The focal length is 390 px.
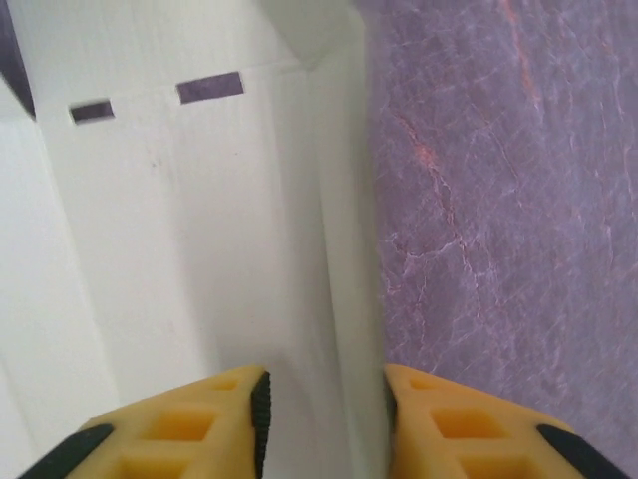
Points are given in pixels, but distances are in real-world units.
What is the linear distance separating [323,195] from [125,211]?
96 mm

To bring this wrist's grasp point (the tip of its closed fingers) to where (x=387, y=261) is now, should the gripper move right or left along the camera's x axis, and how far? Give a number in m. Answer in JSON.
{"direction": "right", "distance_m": 0.038}

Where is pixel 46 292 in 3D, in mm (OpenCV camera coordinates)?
(-111, 23, 154)

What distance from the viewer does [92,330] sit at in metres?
0.163

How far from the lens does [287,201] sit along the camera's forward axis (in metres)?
0.193

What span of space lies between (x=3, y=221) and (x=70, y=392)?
0.246 ft

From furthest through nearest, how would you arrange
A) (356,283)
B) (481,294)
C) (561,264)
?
(561,264), (481,294), (356,283)

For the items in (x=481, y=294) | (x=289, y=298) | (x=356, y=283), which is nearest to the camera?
(x=289, y=298)

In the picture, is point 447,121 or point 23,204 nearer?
point 23,204

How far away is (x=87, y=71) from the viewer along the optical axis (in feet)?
0.500

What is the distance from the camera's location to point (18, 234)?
0.486 feet

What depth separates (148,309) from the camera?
0.560 feet

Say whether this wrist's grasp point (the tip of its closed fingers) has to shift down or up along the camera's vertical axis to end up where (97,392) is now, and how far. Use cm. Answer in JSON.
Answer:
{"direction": "down", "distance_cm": 3.2}

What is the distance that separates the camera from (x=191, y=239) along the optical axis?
0.573ft

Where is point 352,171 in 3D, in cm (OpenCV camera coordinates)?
(1.6, -3.6, 21.7)

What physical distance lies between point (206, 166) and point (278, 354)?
10.1 cm

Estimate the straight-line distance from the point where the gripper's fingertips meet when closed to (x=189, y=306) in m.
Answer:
0.105

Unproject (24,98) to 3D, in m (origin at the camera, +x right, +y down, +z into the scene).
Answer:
(-0.112, -0.052, 0.145)

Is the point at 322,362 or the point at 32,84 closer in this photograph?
the point at 32,84

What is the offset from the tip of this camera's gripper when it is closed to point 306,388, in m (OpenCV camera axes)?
(-0.009, 0.048, 0.119)

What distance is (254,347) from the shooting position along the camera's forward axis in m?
0.195

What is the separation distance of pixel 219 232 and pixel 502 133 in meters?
0.199

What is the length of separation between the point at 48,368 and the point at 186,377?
0.055 metres

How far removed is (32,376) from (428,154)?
0.740 feet

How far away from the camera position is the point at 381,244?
0.231m

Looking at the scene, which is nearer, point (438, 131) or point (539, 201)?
point (438, 131)

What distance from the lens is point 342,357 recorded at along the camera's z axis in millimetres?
229
